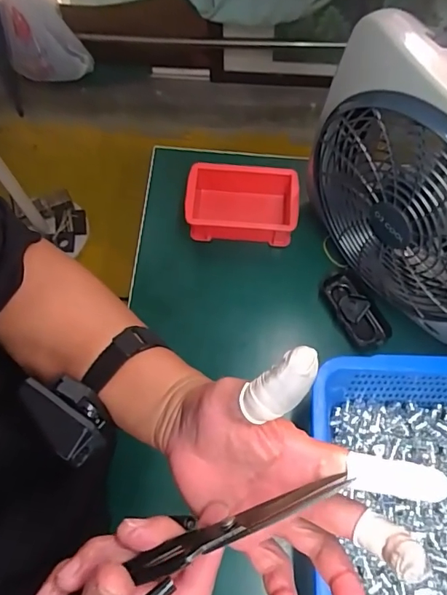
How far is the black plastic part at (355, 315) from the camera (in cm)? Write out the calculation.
Edges: (329, 276), (378, 347)
True size ≈ 11.7 cm
Size in the image = sqrt((378 - 329)^2 + (347 - 276)^2) = 86 px
Focal length ≈ 470 px
Distance = focal length * true size / size in the image = 470 * 11.7 / 86 = 63.9 cm
